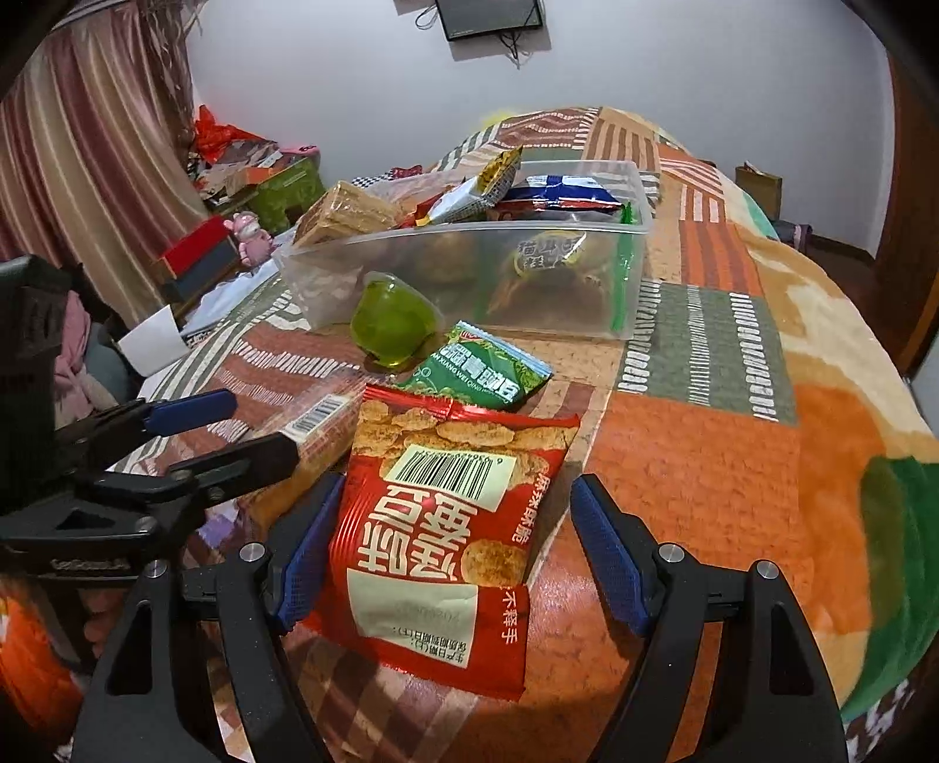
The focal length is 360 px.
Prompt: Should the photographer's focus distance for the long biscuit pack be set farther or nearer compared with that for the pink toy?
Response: Nearer.

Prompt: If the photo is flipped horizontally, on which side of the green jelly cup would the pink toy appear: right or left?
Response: Right.

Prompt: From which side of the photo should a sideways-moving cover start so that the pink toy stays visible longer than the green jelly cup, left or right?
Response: Right.

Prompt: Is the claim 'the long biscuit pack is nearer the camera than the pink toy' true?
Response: Yes.

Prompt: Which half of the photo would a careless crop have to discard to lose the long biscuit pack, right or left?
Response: Left.

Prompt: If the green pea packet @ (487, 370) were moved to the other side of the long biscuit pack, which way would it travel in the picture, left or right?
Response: Left.

